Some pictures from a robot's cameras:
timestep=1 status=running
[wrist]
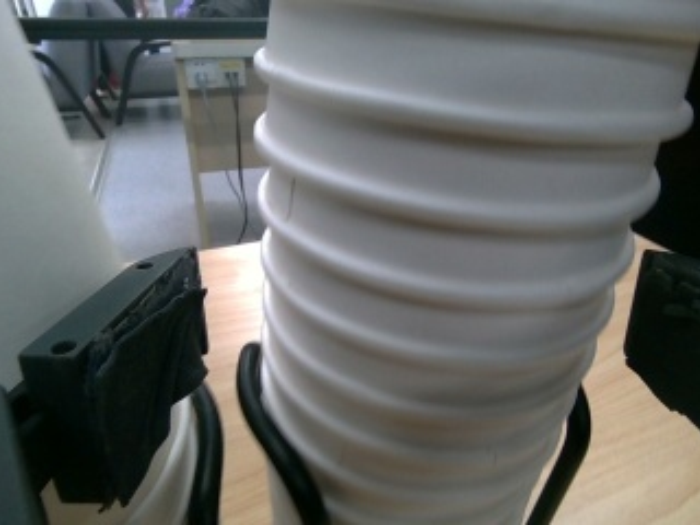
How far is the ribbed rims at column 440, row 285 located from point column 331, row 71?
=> 38 millimetres
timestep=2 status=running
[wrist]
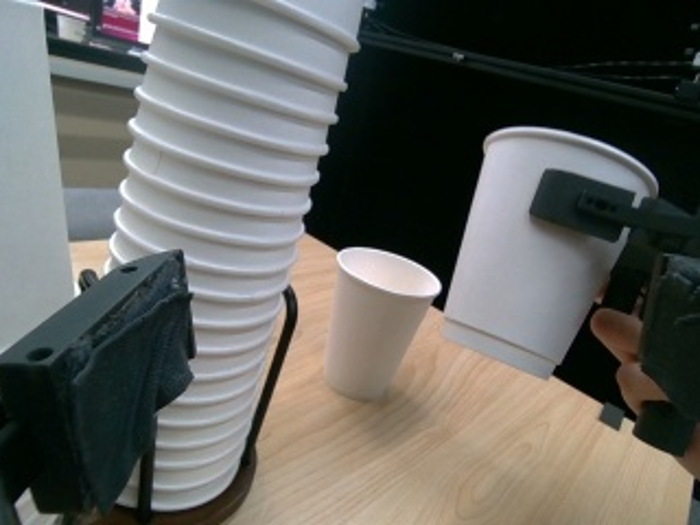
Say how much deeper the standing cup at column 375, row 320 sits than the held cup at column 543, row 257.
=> 148 millimetres
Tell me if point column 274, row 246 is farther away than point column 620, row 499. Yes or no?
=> no
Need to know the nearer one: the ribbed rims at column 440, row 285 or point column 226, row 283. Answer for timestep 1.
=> the ribbed rims at column 440, row 285
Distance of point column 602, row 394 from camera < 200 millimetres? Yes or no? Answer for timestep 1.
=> no
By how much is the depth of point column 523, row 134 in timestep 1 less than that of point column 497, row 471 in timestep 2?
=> 304 millimetres
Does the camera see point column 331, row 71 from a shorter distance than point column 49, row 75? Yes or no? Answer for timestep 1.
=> yes
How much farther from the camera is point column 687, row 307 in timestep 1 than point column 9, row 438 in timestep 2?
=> 21 millimetres
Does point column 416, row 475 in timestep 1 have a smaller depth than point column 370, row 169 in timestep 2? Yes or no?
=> yes
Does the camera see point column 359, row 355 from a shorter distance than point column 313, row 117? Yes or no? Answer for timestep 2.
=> no
